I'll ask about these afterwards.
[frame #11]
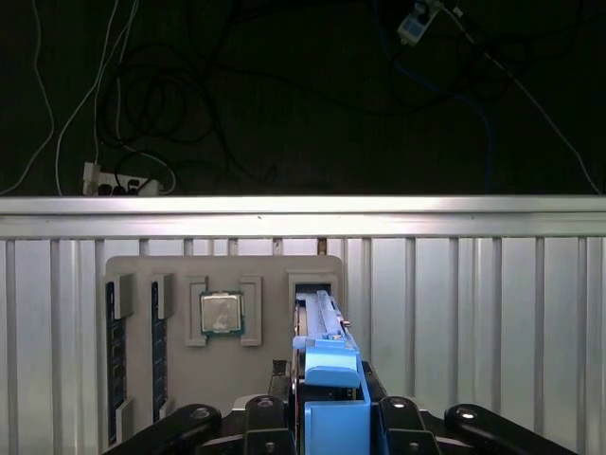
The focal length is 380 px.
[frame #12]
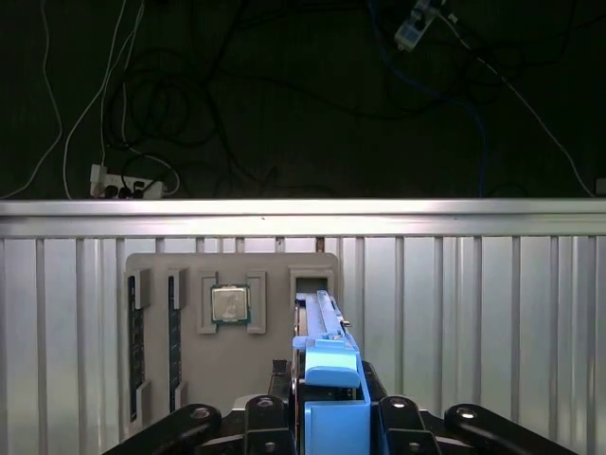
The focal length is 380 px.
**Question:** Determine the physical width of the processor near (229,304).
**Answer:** 3.5 centimeters.

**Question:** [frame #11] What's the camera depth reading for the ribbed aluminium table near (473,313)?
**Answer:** 34.1 centimeters.

